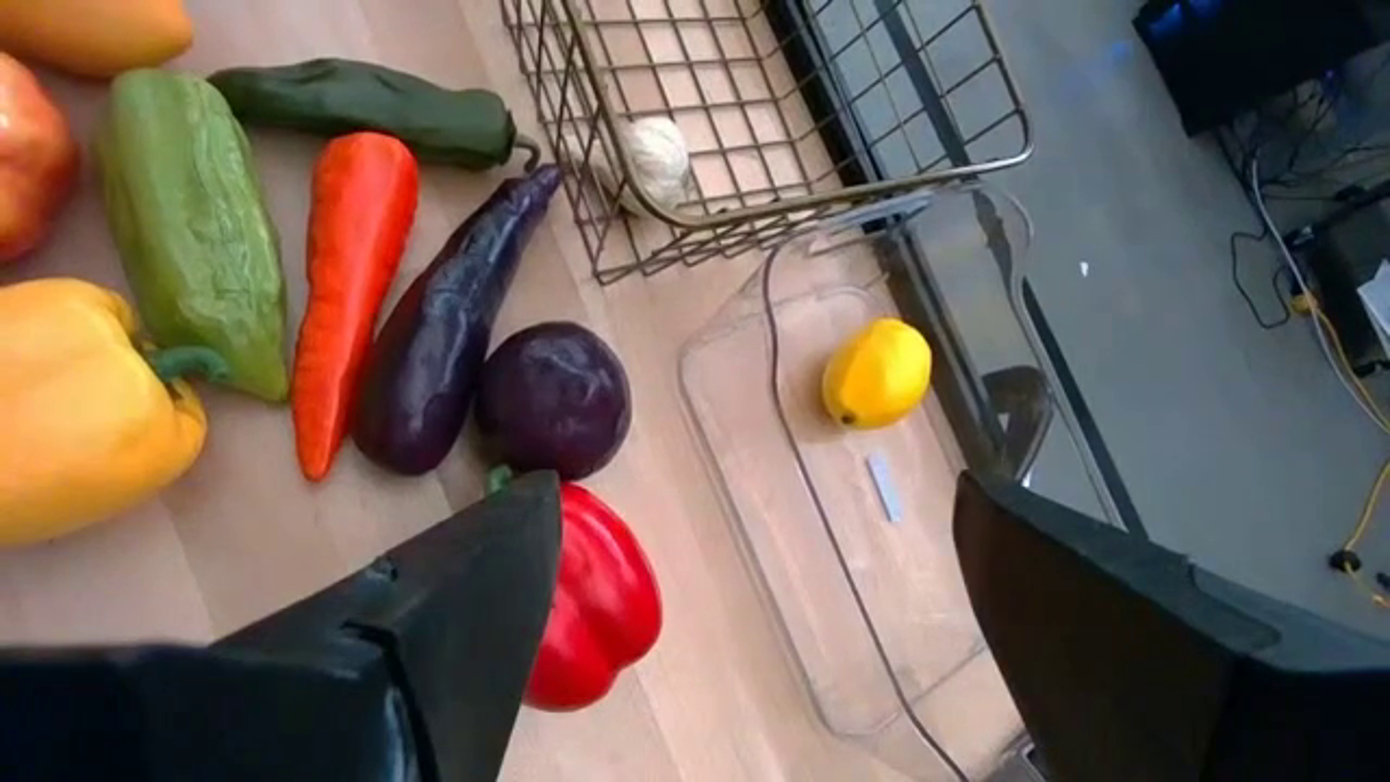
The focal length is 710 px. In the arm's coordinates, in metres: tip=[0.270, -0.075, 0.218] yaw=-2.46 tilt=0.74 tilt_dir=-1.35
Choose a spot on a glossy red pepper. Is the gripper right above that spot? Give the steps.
Glossy red pepper: at (580, 620)
Spot straight below the gripper: (528, 572)
Offset right in the image ≈ 0.011 m
Offset up in the image ≈ -0.019 m
Image right, in the arm's axes = (cos(yaw), sin(yaw)) = (cos(-2.46), sin(-2.46)) = (-0.777, -0.630)
Image up, in the arm's axes = (-sin(yaw), cos(yaw)) = (0.630, -0.777)
Move = offset right · image right + offset up · image up = 0.011 · (-0.777, -0.630) + (-0.019) · (0.630, -0.777) = (-0.021, 0.008) m
Target = tip + move = (0.270, -0.075) + (-0.021, 0.008) = (0.249, -0.067) m
Length of the move = √((-0.021)² + 0.008²) = 0.022 m
Lined up (within 0.02 m)? 0.022 ≥ 0.02, so no
